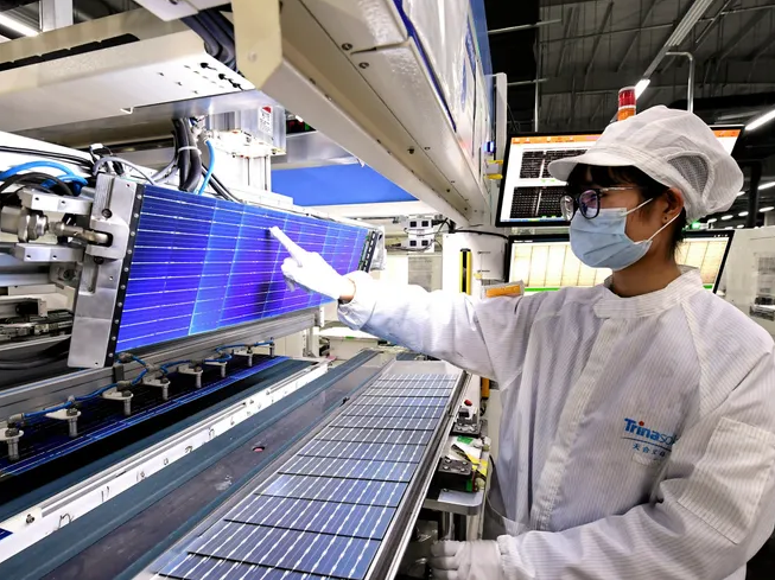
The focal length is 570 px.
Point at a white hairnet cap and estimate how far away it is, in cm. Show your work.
Position in the image: (668, 158)
Endpoints: (550, 163), (742, 177)
Apparent size = sqrt((742 - 550)^2 + (177 - 163)^2) = 193 px
Real size ≈ 28.3 cm
Distance from the camera = focal length * real size / apparent size = 570 * 28.3 / 193 = 83.6 cm
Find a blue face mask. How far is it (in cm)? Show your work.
Position in the image: (608, 240)
Endpoints: (570, 237), (672, 222)
Apparent size = sqrt((672 - 570)^2 + (237 - 222)^2) = 103 px
Real size ≈ 16.0 cm
Distance from the camera = focal length * real size / apparent size = 570 * 16.0 / 103 = 88.5 cm
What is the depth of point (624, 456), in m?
0.866
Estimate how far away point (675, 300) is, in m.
0.882
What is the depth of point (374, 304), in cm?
110.9
